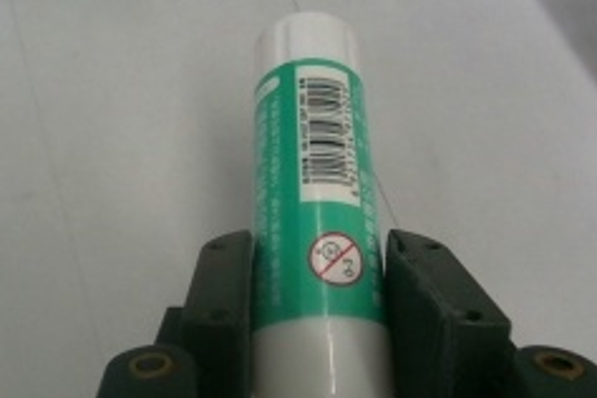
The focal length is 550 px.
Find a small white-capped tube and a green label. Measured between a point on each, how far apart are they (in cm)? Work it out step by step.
Small white-capped tube: pixel (301, 341), depth ≈ 7.8 cm
Green label: pixel (318, 268), depth ≈ 8.2 cm
Difference across the image ≈ 1.1 cm
Depth difference = 8.2 - 7.8 = 0.4 cm
Distance = sqrt(difference across the image^2 + depth difference^2) = sqrt(1.1^2 + 0.4^2) = 1.2 cm
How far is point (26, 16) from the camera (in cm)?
18.3
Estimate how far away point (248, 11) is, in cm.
18.5
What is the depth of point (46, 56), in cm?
17.8
